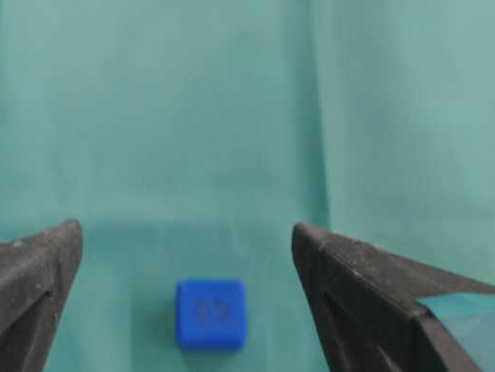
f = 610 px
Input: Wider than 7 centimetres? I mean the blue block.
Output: Nope
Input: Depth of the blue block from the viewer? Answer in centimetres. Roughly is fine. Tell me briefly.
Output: Around 34 centimetres.
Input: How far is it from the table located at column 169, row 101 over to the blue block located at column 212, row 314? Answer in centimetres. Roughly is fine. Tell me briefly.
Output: Best guess: 16 centimetres.
